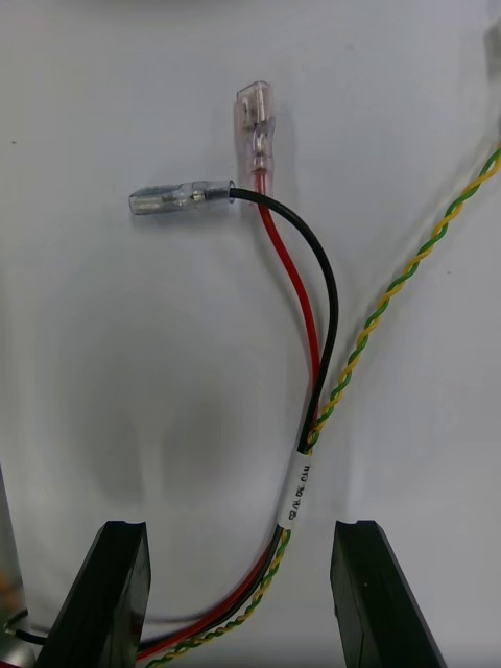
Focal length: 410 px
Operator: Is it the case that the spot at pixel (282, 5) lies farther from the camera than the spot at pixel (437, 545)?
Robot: No.
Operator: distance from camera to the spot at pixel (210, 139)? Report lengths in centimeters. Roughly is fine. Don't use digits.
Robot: Nine centimetres.
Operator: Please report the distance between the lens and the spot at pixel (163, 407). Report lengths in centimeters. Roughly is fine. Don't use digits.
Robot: Ten centimetres.
